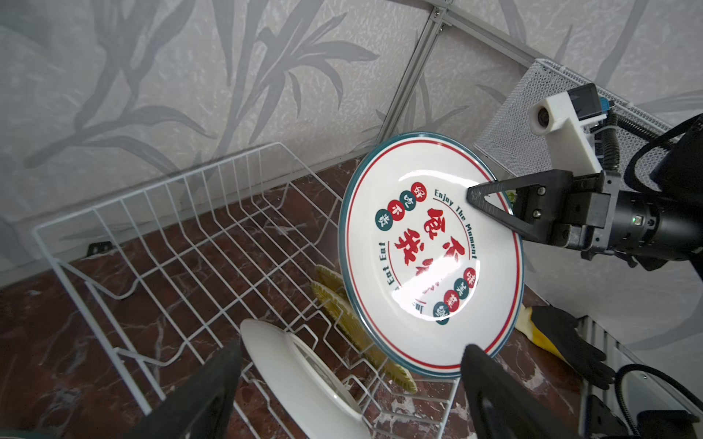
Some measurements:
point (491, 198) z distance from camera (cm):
26
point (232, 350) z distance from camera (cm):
9
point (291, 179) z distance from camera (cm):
61
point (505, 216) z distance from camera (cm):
25
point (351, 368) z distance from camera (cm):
38
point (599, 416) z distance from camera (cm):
46
